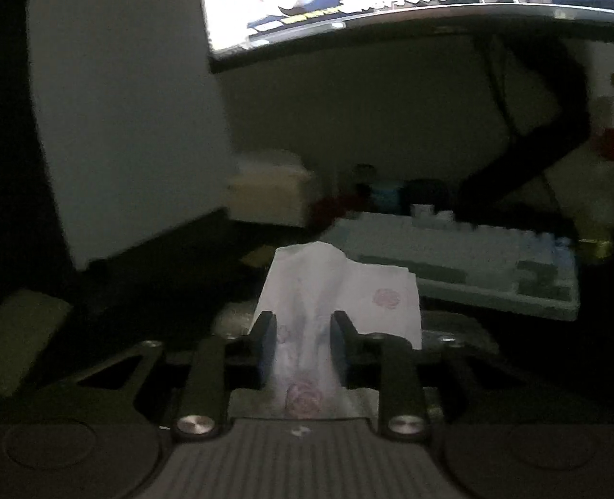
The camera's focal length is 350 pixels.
> Depth estimate for the spot at <258, 177>, please. Roughly is fine.
58 centimeters
> From the camera, how far is the spot at <355, 382>? Roughly is fine.
9 centimeters
> What's nearer the camera in this picture, the spot at <401, 94> or the spot at <50, 138>?
the spot at <401, 94>
> Need depth of the spot at <144, 56> from the camera. Roughly is fine.
77 centimeters
> Say which is nearer to the lens: the spot at <155, 366> or the spot at <202, 252>.
the spot at <155, 366>
